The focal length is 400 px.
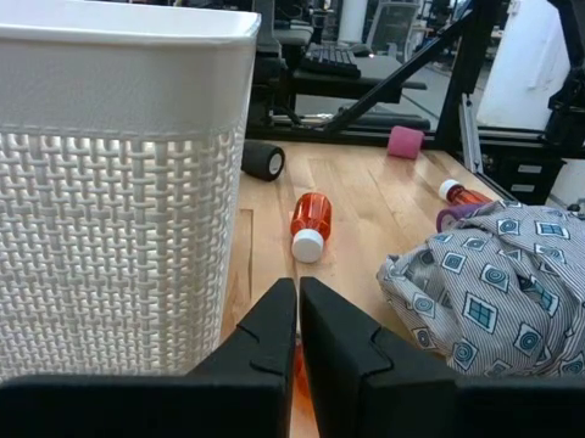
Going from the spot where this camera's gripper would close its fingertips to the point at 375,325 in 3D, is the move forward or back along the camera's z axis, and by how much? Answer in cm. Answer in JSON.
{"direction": "back", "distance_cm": 3.4}

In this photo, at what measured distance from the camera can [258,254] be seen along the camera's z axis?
392 millimetres

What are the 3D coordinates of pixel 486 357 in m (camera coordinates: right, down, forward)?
(0.113, 0.081, 0.238)

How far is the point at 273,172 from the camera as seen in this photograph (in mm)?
570

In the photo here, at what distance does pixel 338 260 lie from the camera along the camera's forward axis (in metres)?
0.40

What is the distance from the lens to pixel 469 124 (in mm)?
720

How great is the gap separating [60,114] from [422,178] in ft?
1.98

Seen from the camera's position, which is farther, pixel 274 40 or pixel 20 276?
pixel 274 40

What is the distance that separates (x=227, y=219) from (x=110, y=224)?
0.04 metres

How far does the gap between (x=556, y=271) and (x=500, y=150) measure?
1.985 feet

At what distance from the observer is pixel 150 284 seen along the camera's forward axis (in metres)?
0.14

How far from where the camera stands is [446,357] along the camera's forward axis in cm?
25.2

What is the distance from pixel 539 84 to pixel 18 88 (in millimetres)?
4153

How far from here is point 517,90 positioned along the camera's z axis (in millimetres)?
3558

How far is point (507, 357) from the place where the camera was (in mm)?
237

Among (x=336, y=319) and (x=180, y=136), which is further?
(x=180, y=136)

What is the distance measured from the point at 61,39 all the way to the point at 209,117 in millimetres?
40

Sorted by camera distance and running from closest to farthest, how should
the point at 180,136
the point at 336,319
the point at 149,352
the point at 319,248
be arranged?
the point at 336,319 → the point at 180,136 → the point at 149,352 → the point at 319,248

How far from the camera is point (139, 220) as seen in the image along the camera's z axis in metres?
0.12

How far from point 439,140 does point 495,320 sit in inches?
23.62

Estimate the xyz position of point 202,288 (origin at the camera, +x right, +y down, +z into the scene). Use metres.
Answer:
(-0.034, 0.027, 0.148)

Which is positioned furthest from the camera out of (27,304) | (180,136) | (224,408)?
(27,304)

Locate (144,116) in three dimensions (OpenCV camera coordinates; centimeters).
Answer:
(-4.0, -2.8, 10.4)

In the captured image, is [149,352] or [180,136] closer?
[180,136]

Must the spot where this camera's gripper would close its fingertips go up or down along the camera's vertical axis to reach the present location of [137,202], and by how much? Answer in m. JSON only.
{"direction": "up", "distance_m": 0.025}

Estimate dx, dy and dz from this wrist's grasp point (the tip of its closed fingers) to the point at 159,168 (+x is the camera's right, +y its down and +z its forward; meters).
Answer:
(-0.041, -0.035, 0.004)

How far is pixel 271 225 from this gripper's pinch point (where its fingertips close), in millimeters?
340
